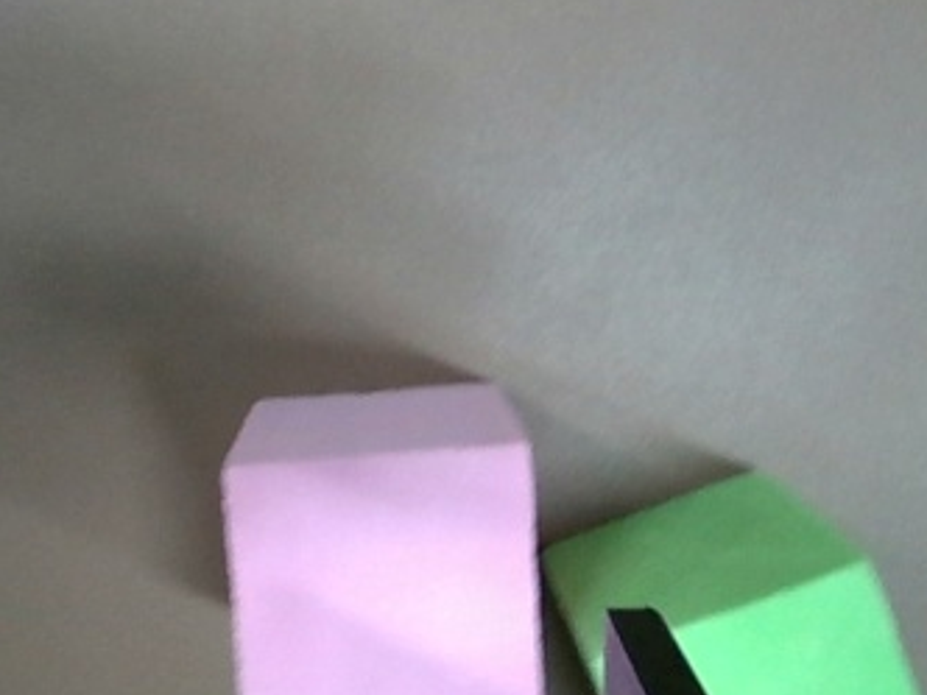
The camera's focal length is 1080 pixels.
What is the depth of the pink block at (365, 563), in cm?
22.0
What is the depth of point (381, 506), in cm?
21.9
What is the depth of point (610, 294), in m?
0.277
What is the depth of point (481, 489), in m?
0.218
